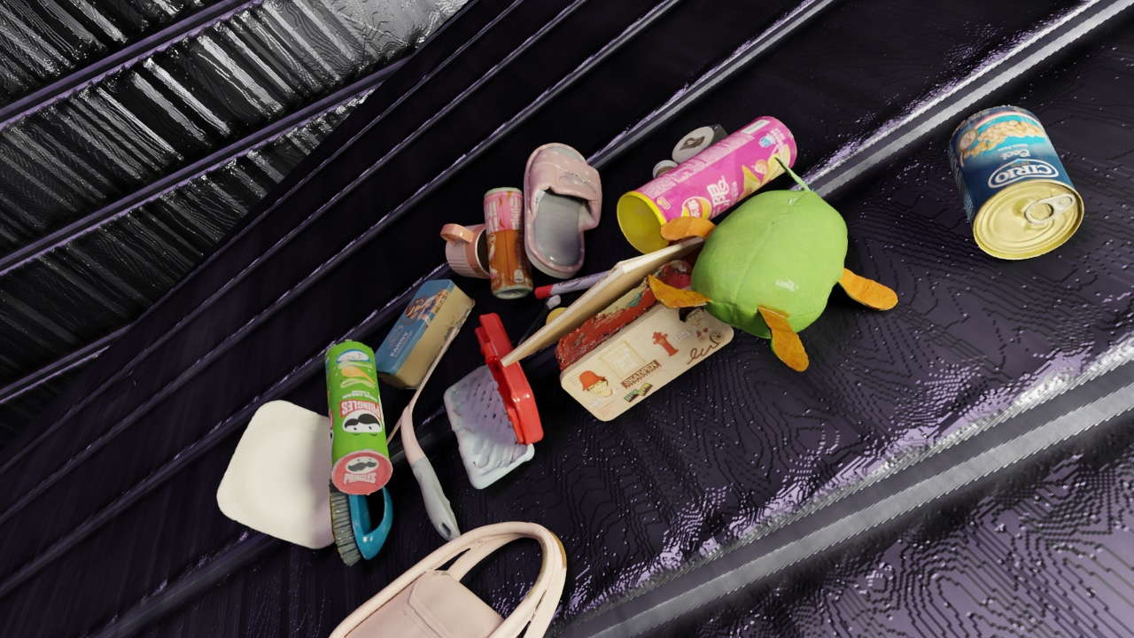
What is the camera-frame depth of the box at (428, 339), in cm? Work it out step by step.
Opposite edges: (455, 284), (385, 382)
Real size across the view ~ 17.8 cm
Apparent size = sqrt((455 - 385)**2 + (382 - 284)**2) = 120 px
Focal length ~ 810 px
Distance from the camera = focal length * real size / apparent size = 810 * 17.8 / 120 = 120.2 cm
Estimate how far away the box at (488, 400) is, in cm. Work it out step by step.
Opposite edges: (480, 315), (528, 460)
Real size across the view ~ 17.8 cm
Apparent size = sqrt((528 - 480)**2 + (460 - 315)**2) = 153 px
Distance from the camera = focal length * real size / apparent size = 810 * 17.8 / 153 = 94.2 cm
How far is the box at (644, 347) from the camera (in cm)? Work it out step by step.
Opposite edges: (572, 398), (704, 310)
Real size across the view ~ 16.1 cm
Apparent size = sqrt((704 - 572)**2 + (398 - 310)**2) = 159 px
Distance from the camera = focal length * real size / apparent size = 810 * 16.1 / 159 = 82.0 cm
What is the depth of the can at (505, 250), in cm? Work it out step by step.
Opposite edges: (499, 188), (513, 299)
Real size across the view ~ 15.6 cm
Apparent size = sqrt((513 - 499)**2 + (299 - 188)**2) = 112 px
Distance from the camera = focal length * real size / apparent size = 810 * 15.6 / 112 = 112.8 cm
